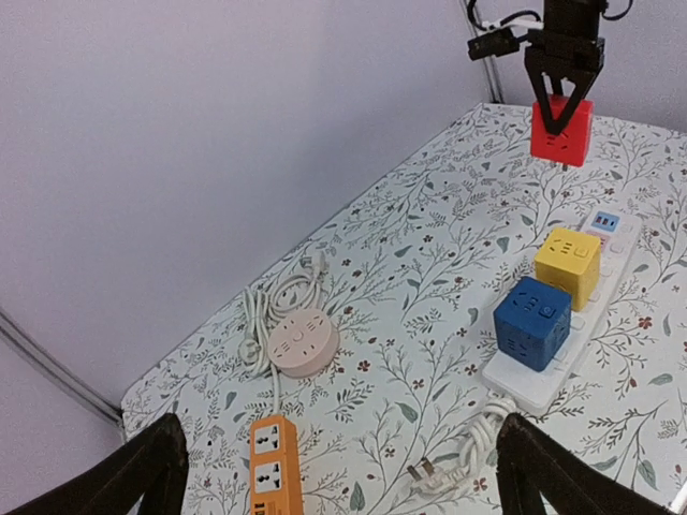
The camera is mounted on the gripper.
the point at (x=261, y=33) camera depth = 540 millimeters
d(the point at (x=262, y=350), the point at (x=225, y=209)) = 257 millimeters
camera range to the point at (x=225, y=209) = 616 millimeters
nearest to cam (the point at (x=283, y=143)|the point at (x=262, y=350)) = The point at (x=262, y=350)
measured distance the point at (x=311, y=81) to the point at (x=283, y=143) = 128 millimeters
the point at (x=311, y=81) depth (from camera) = 621 millimeters
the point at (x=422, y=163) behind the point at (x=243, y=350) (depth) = 256 millimeters
